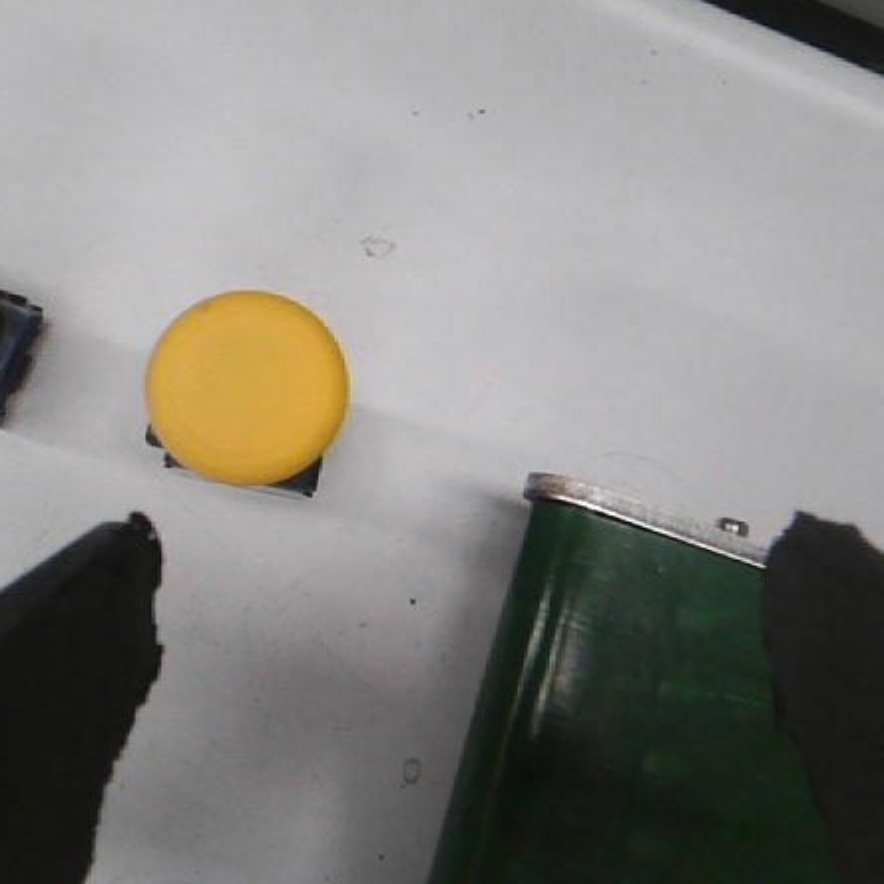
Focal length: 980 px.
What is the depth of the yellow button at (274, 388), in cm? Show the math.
Actual size ~ 3.8 cm
Opposite edges: (146, 388), (347, 388)
Size in the image = 347 - 146 = 201 px
Distance from the camera = focal length * actual size / size in the image = 980 * 3.8 / 201 = 18.5 cm
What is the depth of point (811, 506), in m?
0.294
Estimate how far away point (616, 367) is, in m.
0.290
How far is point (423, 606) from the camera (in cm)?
26.4
